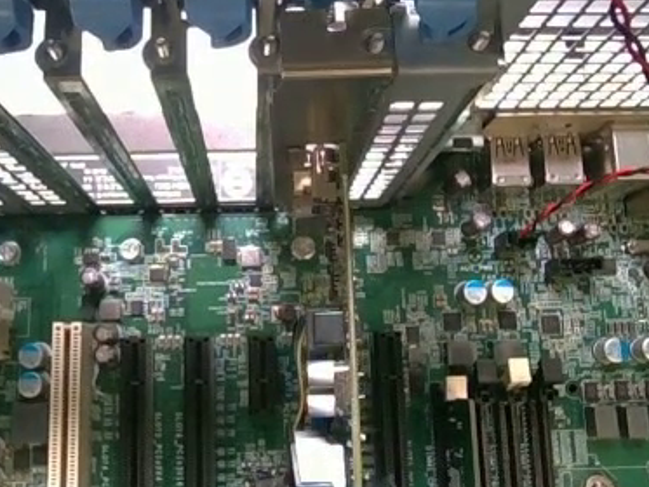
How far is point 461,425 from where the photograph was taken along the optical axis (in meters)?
0.225

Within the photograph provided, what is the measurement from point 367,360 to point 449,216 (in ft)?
0.189

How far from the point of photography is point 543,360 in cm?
22.0

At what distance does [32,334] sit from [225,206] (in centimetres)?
7.7

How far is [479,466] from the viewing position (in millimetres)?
223

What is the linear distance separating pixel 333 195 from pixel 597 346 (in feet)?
0.356

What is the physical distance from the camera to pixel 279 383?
8.82 inches

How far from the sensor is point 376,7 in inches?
5.23

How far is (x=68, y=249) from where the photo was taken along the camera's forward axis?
0.227m

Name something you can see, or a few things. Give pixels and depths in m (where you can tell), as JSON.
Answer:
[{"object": "gpu", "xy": [319, 388]}, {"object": "motherboard", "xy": [479, 249], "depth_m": 0.240}]

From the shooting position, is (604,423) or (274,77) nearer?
(274,77)

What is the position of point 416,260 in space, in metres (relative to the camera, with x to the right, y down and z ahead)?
(0.031, 0.006, 0.238)

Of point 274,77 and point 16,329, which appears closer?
point 274,77

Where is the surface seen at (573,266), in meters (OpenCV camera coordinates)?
(0.084, 0.008, 0.238)

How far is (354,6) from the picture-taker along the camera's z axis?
0.433 ft

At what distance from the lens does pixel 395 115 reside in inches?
6.08

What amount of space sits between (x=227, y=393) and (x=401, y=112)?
0.116 metres

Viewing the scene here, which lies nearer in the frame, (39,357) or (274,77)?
(274,77)
